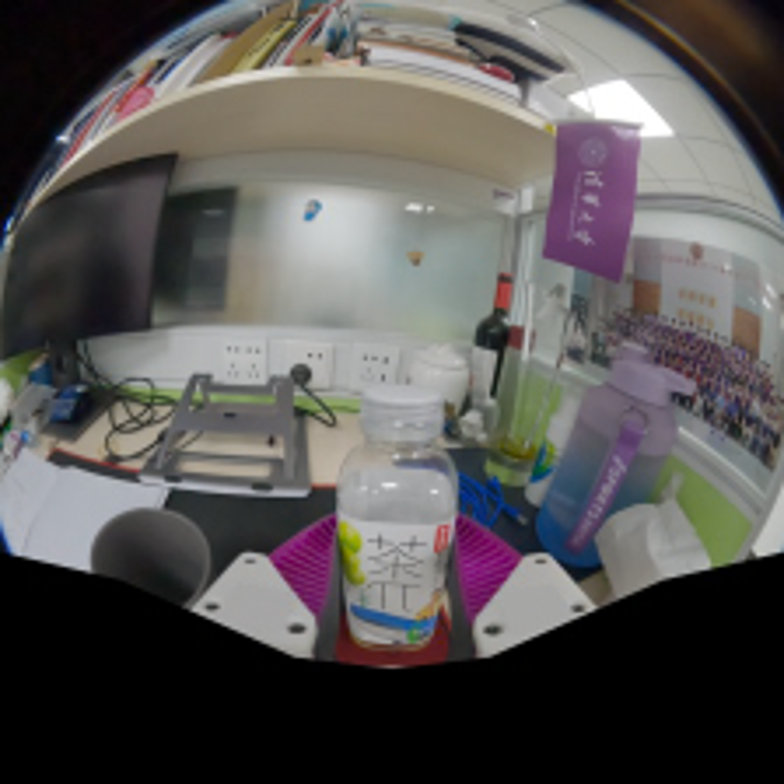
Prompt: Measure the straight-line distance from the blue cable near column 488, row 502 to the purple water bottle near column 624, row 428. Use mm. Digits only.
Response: 204

